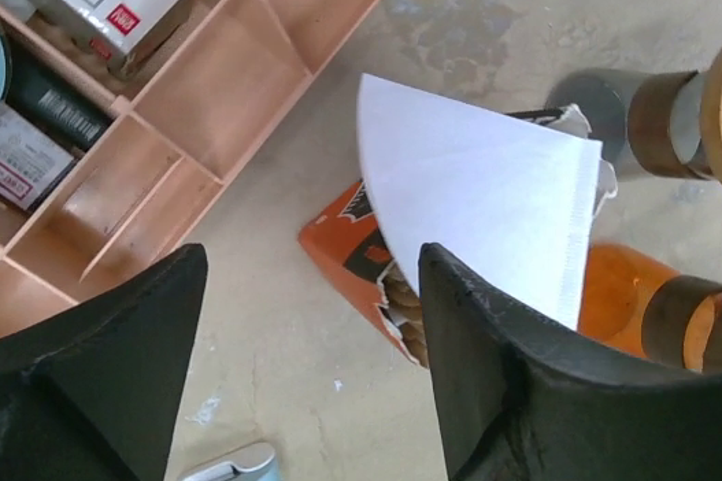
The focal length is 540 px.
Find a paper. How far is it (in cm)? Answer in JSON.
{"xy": [493, 187], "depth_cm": 23.3}
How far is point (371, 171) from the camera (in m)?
0.224
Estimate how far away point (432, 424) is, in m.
0.392
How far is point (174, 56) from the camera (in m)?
0.240
